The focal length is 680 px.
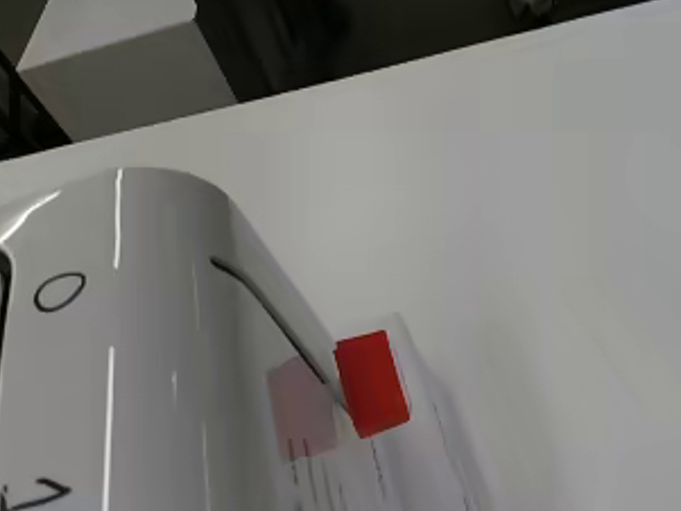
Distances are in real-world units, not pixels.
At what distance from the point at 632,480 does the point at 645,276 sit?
0.373ft

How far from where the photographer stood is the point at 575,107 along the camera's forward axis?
1.524 ft

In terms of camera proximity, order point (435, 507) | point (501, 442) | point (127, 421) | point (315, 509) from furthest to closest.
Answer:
1. point (501, 442)
2. point (435, 507)
3. point (315, 509)
4. point (127, 421)

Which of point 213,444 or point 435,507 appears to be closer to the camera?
point 213,444

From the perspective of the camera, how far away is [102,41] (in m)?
1.30

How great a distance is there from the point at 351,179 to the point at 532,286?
154 mm

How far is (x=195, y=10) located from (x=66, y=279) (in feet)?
3.86

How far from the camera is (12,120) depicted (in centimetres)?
190.1

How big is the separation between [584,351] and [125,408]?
0.28 metres

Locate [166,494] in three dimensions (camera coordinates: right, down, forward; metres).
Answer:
(-0.034, 0.047, 0.135)

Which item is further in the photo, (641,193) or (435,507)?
(641,193)

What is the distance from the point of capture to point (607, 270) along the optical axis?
386mm

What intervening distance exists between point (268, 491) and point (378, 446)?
14.5 centimetres

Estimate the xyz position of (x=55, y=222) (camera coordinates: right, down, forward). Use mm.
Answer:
(-77, -9, 188)

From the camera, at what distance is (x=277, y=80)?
56.44 inches

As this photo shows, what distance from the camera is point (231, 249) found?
7.47 inches

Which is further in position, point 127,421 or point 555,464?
point 555,464

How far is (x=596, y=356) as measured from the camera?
0.36 metres

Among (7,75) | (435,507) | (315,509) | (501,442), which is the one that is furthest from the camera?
(7,75)

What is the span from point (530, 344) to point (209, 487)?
267 millimetres

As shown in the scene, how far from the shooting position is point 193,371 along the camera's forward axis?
0.507ft

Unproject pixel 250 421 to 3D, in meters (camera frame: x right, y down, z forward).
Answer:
(-0.021, 0.038, 0.157)

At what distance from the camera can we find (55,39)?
1.37 meters
